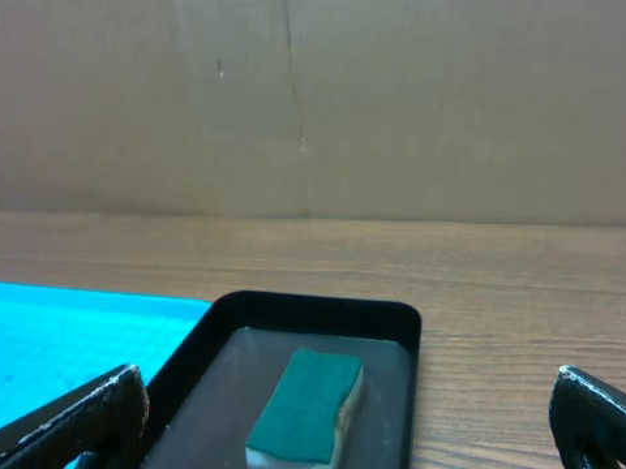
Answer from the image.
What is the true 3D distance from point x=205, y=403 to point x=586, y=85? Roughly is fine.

21 inches

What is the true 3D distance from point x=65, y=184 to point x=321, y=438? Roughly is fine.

28 inches

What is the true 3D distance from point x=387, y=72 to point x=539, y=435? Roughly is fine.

17 inches

